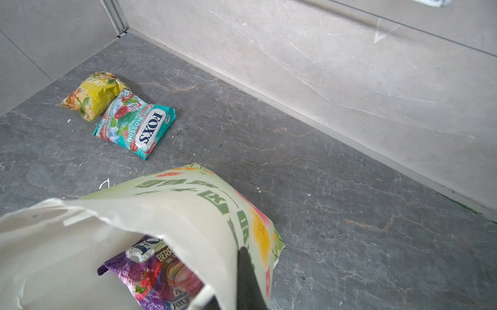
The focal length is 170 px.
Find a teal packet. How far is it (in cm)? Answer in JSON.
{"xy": [137, 124], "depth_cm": 38.8}
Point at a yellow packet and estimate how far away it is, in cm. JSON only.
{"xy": [93, 94], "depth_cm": 39.7}
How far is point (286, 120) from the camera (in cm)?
44.5
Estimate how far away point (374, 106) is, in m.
0.355
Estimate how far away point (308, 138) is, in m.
0.424
